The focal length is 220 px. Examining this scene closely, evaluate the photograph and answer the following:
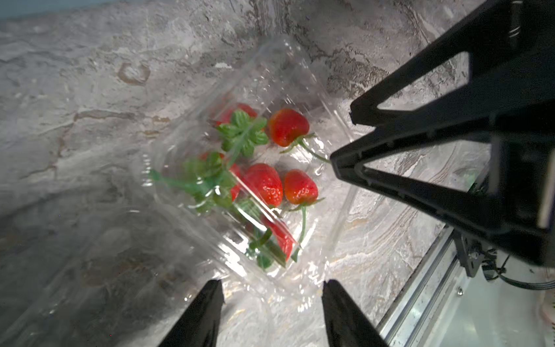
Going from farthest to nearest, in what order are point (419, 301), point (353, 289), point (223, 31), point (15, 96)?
point (419, 301)
point (353, 289)
point (223, 31)
point (15, 96)

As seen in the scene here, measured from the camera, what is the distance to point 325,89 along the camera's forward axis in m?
0.185

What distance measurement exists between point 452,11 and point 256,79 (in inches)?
15.21

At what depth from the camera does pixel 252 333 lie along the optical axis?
0.467 ft

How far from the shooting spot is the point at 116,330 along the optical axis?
0.347 feet

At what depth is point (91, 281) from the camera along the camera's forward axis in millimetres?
101

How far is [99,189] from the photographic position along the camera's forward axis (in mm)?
104

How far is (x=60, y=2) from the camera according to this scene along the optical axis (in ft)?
0.318

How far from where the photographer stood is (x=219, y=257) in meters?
0.130

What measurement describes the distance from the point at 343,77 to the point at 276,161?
0.349 feet

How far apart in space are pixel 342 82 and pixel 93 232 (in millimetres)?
200

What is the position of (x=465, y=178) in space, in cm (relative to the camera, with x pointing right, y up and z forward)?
(28.7, -0.8, 33.8)

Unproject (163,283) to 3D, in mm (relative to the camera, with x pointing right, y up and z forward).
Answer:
(-61, -54, 117)

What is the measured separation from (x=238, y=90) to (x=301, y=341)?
0.567 feet

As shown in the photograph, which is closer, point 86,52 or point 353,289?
point 86,52

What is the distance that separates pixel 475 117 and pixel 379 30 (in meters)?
0.210

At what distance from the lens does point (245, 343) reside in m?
0.140

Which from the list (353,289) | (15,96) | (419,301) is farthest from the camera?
(419,301)

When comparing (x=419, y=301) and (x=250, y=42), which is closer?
(x=250, y=42)

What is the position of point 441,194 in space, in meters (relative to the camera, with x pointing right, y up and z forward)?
(0.077, -0.009, 0.103)

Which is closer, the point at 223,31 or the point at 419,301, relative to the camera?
the point at 223,31

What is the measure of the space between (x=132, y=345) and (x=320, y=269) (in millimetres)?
124

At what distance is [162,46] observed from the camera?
0.120 m
